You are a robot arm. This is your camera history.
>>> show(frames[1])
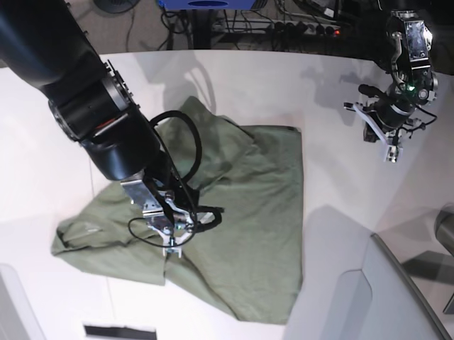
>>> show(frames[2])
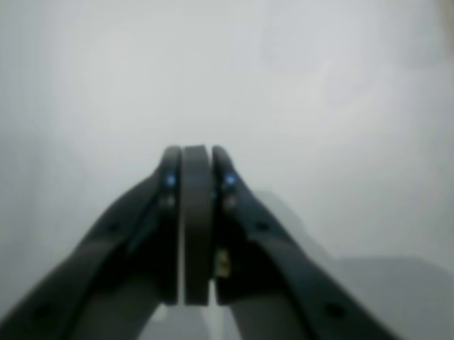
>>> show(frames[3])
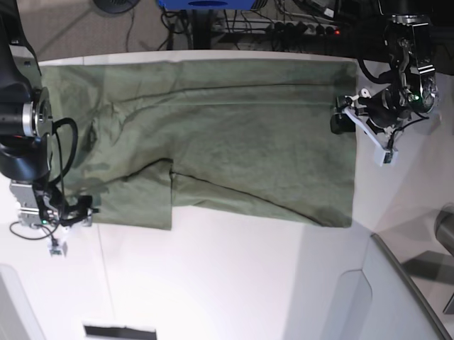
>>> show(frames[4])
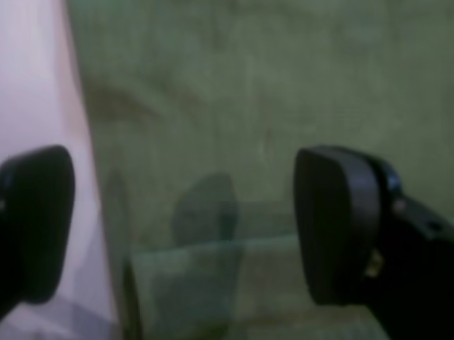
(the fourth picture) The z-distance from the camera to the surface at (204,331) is 16.8 cm.
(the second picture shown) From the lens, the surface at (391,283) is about 16.1 cm away.
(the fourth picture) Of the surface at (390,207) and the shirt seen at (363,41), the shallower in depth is the surface at (390,207).
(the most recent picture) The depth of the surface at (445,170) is 19.0 cm.
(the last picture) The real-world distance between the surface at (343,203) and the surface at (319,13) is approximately 11.8 cm.
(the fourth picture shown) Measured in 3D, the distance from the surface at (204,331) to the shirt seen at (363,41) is 15.0 cm.
